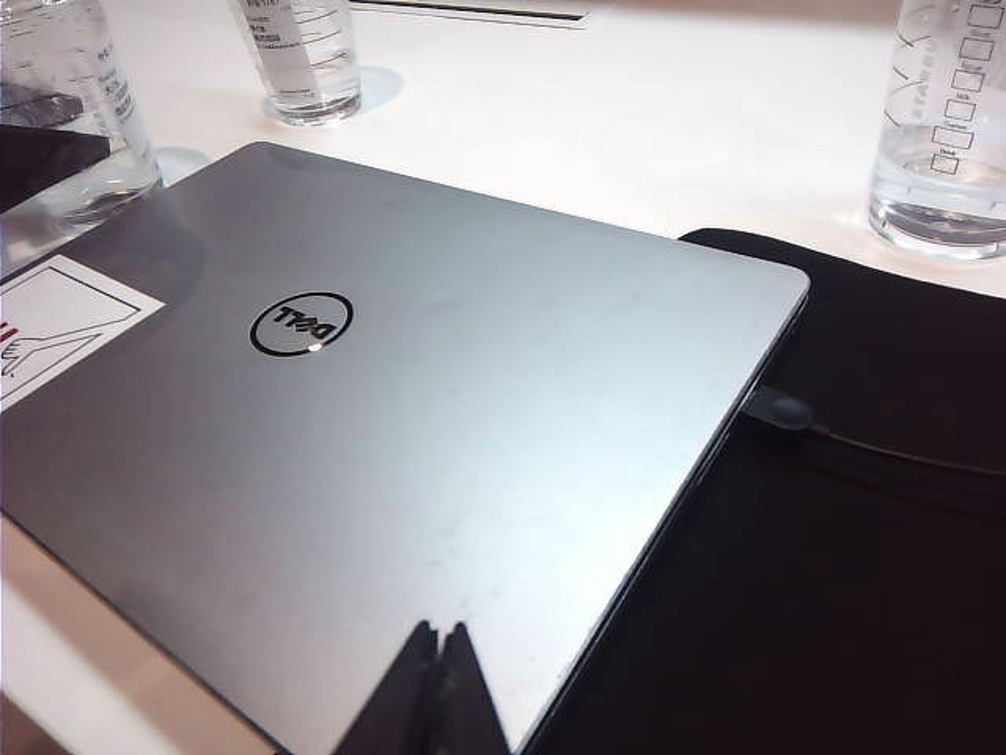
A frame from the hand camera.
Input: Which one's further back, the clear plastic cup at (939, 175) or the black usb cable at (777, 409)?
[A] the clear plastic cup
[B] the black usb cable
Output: [A] the clear plastic cup
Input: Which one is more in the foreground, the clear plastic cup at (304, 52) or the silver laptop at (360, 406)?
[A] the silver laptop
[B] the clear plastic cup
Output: [A] the silver laptop
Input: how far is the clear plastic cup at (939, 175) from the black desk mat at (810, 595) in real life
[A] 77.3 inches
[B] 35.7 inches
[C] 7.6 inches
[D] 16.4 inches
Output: [C] 7.6 inches
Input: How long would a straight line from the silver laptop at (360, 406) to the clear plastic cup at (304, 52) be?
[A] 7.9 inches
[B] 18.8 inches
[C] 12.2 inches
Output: [C] 12.2 inches
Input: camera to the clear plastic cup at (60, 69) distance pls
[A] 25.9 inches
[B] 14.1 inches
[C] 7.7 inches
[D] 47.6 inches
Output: [B] 14.1 inches
